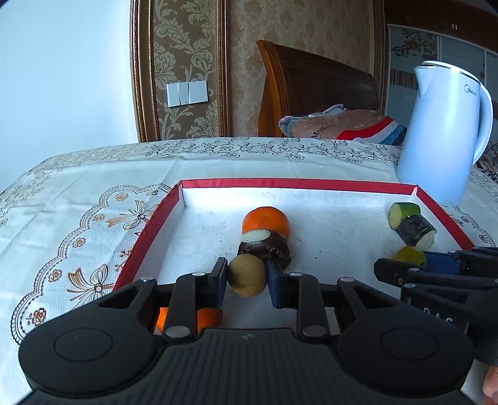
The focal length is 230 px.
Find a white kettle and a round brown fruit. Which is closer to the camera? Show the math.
White kettle: at (429, 160), depth ≈ 28.4 cm
Round brown fruit: at (246, 276), depth ≈ 13.3 cm
Depths: 13.3 < 28.4
Closer: round brown fruit
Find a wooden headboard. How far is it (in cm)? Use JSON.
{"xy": [303, 83], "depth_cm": 114.9}
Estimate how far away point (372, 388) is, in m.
0.04
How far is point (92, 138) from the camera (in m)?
0.67
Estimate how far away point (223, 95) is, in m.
0.92
